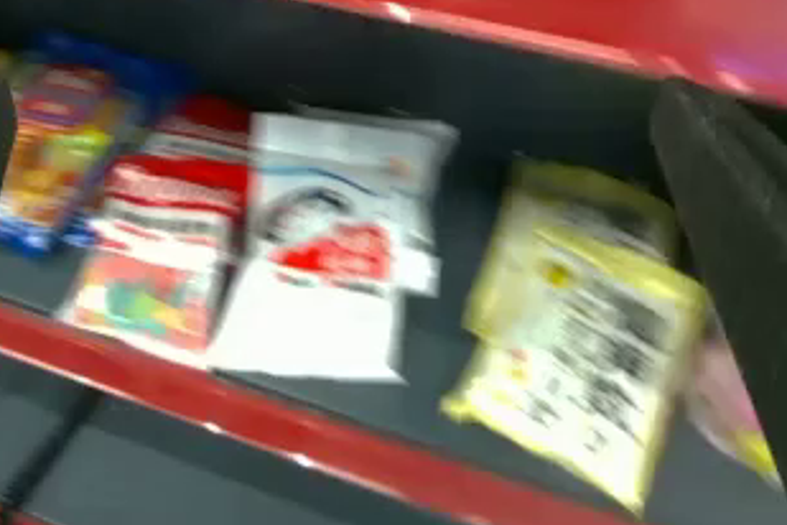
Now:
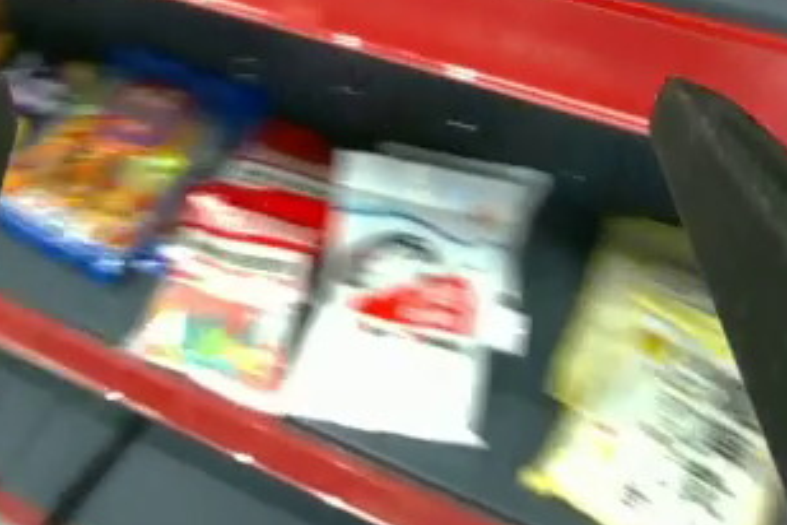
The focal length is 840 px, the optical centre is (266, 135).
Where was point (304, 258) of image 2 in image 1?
[225, 220]
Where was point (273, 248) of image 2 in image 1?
[195, 212]
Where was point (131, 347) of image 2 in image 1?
[63, 317]
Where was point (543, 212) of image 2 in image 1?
[451, 160]
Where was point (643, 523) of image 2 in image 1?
[554, 438]
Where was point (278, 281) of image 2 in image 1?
[202, 243]
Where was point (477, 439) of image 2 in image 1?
[396, 376]
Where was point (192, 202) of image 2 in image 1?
[115, 175]
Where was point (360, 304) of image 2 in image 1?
[281, 258]
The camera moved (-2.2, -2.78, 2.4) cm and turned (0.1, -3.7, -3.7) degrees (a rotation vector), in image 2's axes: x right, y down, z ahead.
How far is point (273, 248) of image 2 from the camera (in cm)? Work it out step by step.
Match in image 1: (195, 212)
Lens distortion: small
Corrected for the turn = (195, 212) rotated by (-0.1, 3.7, 3.7) degrees = (245, 210)
Shift in y = 210 - 248 = -38 px
Pixels from centre = 210 - 135 = 75 px
Depth = (focal length * move down - pixels from centre * move ahead) / shift = (840 * (-2.78) - 75 * 2.4) / (-38) = (-2335.2 - 180) / (-38) = -2515.2 / (-38) = 66.2 cm
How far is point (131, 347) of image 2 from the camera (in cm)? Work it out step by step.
Match in image 1: (63, 317)
Lens distortion: small
Corrected for the turn = (63, 317) rotated by (-0.1, 3.7, 3.7) degrees = (108, 304)
Shift in y = 304 - 347 = -43 px
Pixels from centre = 304 - 135 = 169 px
Depth = (focal length * move down - pixels from centre * move ahead) / shift = (840 * (-2.78) - 169 * 2.4) / (-43) = (-2335.2 - 405.6) / (-43) = -2740.8 / (-43) = 63.7 cm
